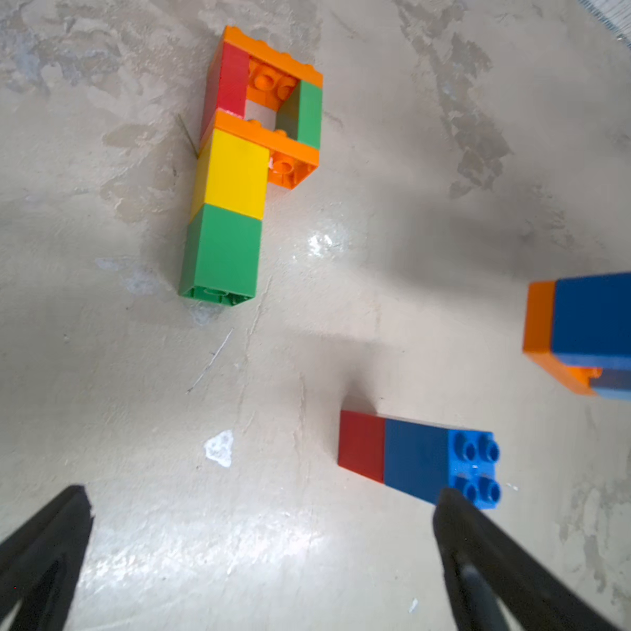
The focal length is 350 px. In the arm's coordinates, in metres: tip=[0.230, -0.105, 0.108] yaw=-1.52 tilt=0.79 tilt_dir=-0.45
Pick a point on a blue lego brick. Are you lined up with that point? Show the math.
Blue lego brick: at (626, 318)
Where the gripper would land if lowered vertically: (183, 450)
Offset right in the image ≈ 0.129 m
Offset up in the image ≈ 0.052 m
Image right, in the arm's axes = (cos(yaw), sin(yaw)) = (cos(-1.52), sin(-1.52)) = (0.051, -0.999)
Image up, in the arm's axes = (-sin(yaw), cos(yaw)) = (0.999, 0.051)
Move = offset right × image right + offset up × image up = 0.129 × (0.051, -0.999) + 0.052 × (0.999, 0.051) = (0.059, -0.126) m
Target = tip + move = (0.230, -0.105) + (0.059, -0.126) = (0.289, -0.231) m
Distance to move = √(0.059² + (-0.126)²) = 0.139 m
Lined up (within 0.02 m)? 0.139 ≥ 0.02, so no
